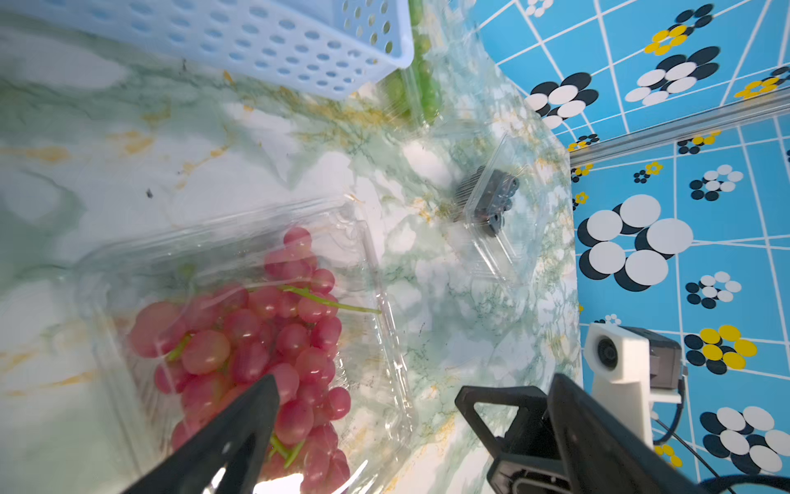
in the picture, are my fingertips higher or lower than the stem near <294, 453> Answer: higher
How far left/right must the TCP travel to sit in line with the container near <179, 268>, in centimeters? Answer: left 13.7 centimeters
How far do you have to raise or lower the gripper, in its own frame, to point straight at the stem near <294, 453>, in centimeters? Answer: down 7.0 centimeters
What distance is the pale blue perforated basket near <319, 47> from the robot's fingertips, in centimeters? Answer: 19.0 centimeters
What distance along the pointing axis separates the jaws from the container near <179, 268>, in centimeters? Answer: 7.6 centimeters
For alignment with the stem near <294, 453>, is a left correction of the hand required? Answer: yep
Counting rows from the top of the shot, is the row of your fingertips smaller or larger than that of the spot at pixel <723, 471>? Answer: smaller
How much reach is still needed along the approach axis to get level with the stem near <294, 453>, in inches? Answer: 0.6 inches
